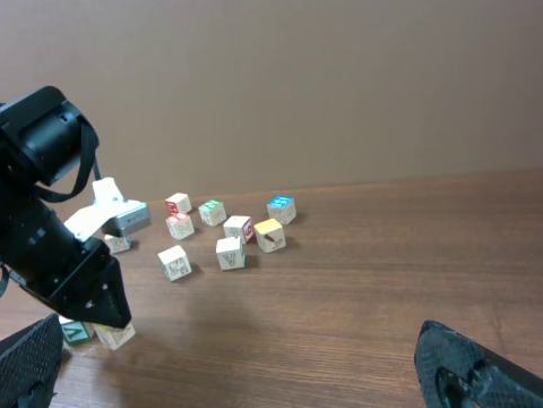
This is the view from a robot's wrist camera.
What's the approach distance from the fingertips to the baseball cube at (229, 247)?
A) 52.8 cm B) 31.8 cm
B) 31.8 cm

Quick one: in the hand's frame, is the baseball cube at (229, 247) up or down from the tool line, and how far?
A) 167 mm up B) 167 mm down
B) 167 mm down

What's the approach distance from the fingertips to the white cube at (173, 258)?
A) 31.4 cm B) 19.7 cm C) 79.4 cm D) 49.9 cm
A) 31.4 cm

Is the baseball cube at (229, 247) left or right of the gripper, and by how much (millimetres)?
15 mm left.

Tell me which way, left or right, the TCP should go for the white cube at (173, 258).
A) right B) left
B) left

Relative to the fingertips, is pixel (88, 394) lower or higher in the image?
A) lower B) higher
A) lower

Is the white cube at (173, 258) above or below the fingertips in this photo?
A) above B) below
A) above

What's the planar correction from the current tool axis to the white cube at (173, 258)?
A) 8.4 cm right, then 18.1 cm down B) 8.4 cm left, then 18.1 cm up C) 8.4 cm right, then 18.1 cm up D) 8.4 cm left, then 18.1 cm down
D) 8.4 cm left, then 18.1 cm down

